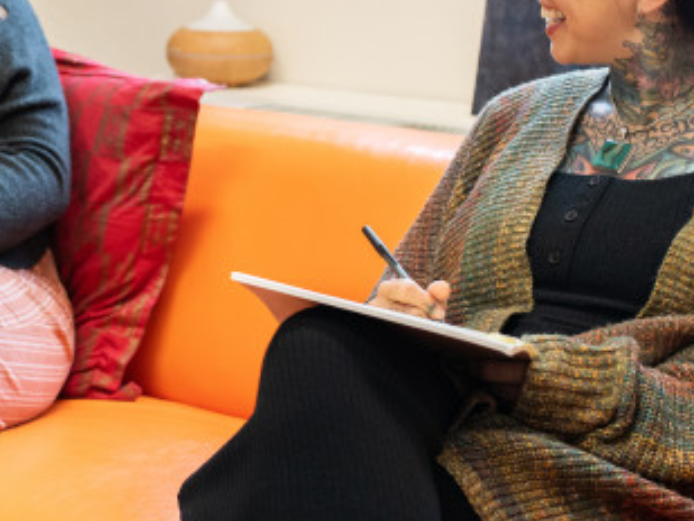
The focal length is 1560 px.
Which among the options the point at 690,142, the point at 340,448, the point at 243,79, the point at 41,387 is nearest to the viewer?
the point at 340,448

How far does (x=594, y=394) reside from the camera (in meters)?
1.31

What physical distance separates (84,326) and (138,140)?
9.6 inches

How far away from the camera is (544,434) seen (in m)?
1.34

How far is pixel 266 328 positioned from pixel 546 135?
469mm

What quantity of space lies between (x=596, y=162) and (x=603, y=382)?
0.31 meters

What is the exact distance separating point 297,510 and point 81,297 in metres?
0.80

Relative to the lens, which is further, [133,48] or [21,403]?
[133,48]

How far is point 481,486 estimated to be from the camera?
1320 mm

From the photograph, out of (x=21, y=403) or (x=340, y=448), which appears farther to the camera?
(x=21, y=403)

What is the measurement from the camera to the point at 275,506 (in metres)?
1.23

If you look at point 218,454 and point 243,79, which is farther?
point 243,79

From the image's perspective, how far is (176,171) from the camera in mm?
1938

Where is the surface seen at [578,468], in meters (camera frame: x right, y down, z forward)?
(0.19, 0.17, 1.30)

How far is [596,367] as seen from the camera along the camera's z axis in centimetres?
132

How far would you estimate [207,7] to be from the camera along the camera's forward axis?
2804 millimetres

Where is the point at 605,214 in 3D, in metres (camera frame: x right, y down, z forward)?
(0.24, -0.04, 1.51)

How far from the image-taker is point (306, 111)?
2477 mm

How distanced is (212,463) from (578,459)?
301mm

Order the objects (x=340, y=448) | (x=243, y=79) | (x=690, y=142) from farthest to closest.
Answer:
1. (x=243, y=79)
2. (x=690, y=142)
3. (x=340, y=448)

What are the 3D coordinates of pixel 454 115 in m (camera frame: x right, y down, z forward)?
(0.17, -0.23, 2.44)

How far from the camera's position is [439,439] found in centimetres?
135

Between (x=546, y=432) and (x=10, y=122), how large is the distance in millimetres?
842
